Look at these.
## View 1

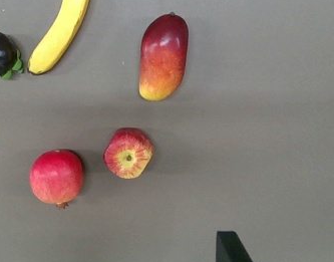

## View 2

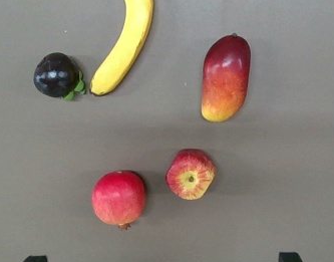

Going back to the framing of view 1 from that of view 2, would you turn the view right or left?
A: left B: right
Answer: B
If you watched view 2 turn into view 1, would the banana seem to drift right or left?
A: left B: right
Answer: A
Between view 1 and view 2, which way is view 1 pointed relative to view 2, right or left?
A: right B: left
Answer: A
